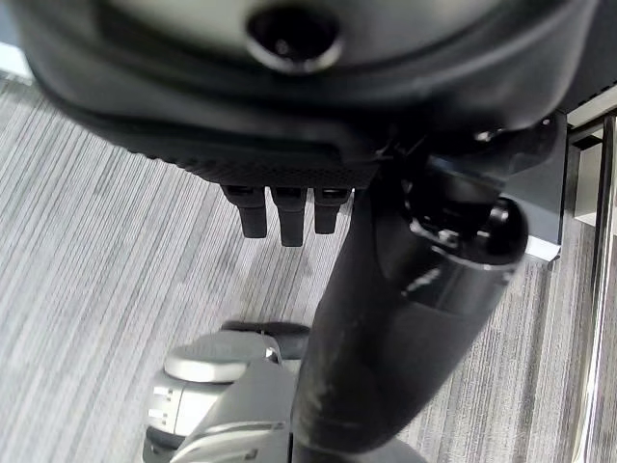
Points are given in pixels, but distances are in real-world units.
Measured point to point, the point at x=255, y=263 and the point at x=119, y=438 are 38.2 cm apart.
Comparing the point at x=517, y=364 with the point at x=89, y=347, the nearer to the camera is the point at x=89, y=347.
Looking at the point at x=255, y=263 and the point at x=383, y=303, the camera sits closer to the point at x=383, y=303.
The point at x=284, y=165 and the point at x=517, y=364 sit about 84.5 cm from each other.
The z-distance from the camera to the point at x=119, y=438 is 51.4 cm.
